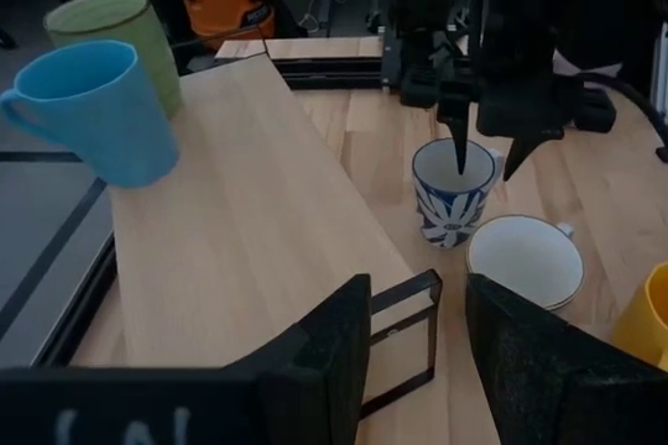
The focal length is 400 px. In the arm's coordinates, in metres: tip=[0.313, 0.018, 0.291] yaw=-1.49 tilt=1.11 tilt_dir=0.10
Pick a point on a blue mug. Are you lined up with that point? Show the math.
Blue mug: pixel (84, 94)
Going straight down, the gripper lands at: (422, 442)
Gap right in the picture ≈ -0.227 m
Gap up in the picture ≈ 0.200 m
Picture right, in the arm's axes = (cos(yaw), sin(yaw)) = (cos(-1.49), sin(-1.49)) = (0.081, -0.997)
Picture up, in the arm's axes = (-sin(yaw), cos(yaw)) = (0.997, 0.081)
Move = gap right × picture right + gap up × picture up = -0.227 × (0.081, -0.997) + 0.200 × (0.997, 0.081) = (0.181, 0.243) m
Target = tip + move = (0.313, 0.018) + (0.181, 0.243) = (0.494, 0.261) m
Distance to move = √(0.181² + 0.243²) = 0.303 m
Lined up (within 0.02 m)? 0.303 ≥ 0.02, so no
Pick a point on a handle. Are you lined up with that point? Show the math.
Handle: pixel (12, 99)
Going straight down, the gripper lands at: (422, 442)
Gap right in the picture ≈ -0.292 m
Gap up in the picture ≈ 0.212 m
Picture right, in the arm's axes = (cos(yaw), sin(yaw)) = (cos(-1.49), sin(-1.49)) = (0.081, -0.997)
Picture up, in the arm's axes = (-sin(yaw), cos(yaw)) = (0.997, 0.081)
Move = gap right × picture right + gap up × picture up = -0.292 × (0.081, -0.997) + 0.212 × (0.997, 0.081) = (0.188, 0.308) m
Target = tip + move = (0.313, 0.018) + (0.188, 0.308) = (0.501, 0.326) m
Distance to move = √(0.188² + 0.308²) = 0.361 m
Lined up (within 0.02 m)? 0.361 ≥ 0.02, so no
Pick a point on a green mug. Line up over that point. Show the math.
Green mug: pixel (84, 20)
Going straight down, the gripper lands at: (422, 442)
Gap right in the picture ≈ -0.280 m
Gap up in the picture ≈ 0.314 m
Picture right, in the arm's axes = (cos(yaw), sin(yaw)) = (cos(-1.49), sin(-1.49)) = (0.081, -0.997)
Picture up, in the arm's axes = (-sin(yaw), cos(yaw)) = (0.997, 0.081)
Move = gap right × picture right + gap up × picture up = -0.280 × (0.081, -0.997) + 0.314 × (0.997, 0.081) = (0.290, 0.305) m
Target = tip + move = (0.313, 0.018) + (0.290, 0.305) = (0.603, 0.323) m
Distance to move = √(0.290² + 0.305²) = 0.421 m
Lined up already (within 0.02 m)? 0.421 ≥ 0.02, so no
